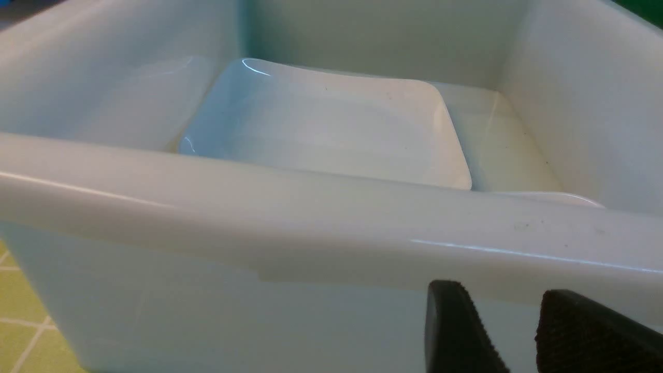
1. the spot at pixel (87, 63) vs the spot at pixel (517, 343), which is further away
Probably the spot at pixel (87, 63).
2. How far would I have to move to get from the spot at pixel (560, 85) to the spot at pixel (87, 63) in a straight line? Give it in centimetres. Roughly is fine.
Just about 38 cm.
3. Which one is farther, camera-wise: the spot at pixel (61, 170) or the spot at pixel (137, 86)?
the spot at pixel (137, 86)
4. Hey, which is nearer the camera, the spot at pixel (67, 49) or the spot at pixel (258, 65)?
The spot at pixel (67, 49) sits closer.
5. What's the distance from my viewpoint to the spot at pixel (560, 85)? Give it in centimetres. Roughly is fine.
The camera is 42 cm from the spot at pixel (560, 85).
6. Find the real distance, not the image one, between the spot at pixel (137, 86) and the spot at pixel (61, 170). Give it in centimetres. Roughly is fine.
My estimate is 18 cm.
